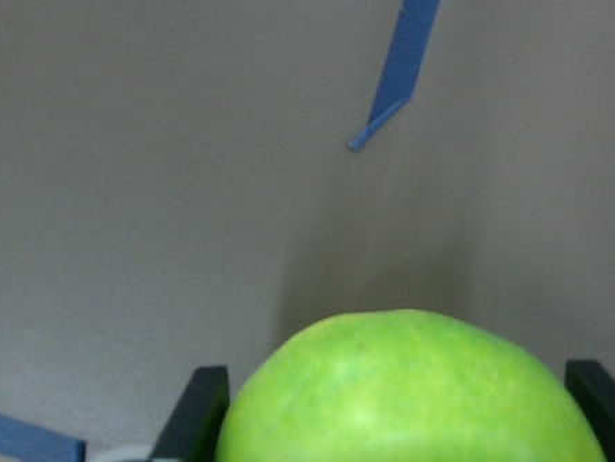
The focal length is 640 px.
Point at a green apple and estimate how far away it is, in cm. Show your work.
Position in the image: (396, 395)
Edge pixels: (237, 396), (570, 396)
Size in the image = 570 − 237 = 333 px
Real size ≈ 7.2 cm
Distance = focal length × real size / size in the image = 640 × 7.2 / 333 = 13.8 cm
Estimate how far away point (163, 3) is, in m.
0.187
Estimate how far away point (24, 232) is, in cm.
18.3
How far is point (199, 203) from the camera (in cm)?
18.1
